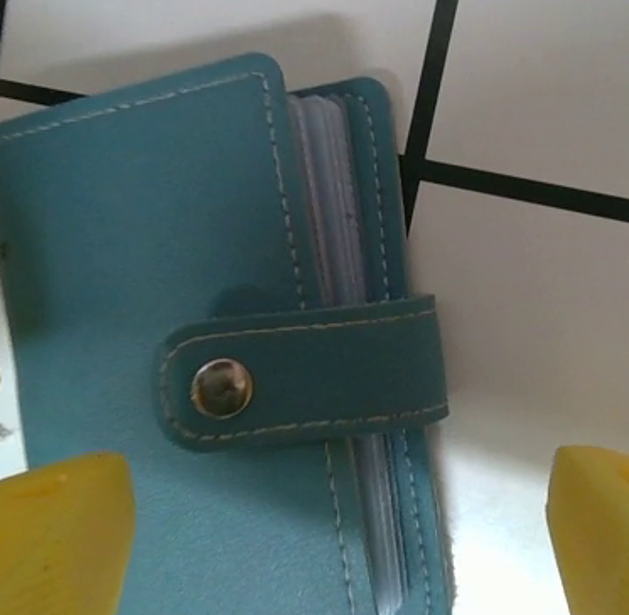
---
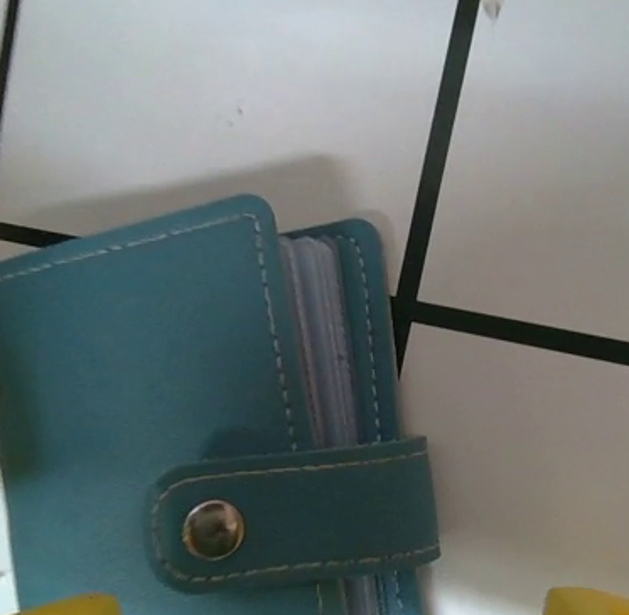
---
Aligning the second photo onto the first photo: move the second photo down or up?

Up

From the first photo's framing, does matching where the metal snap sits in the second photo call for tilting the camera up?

Yes

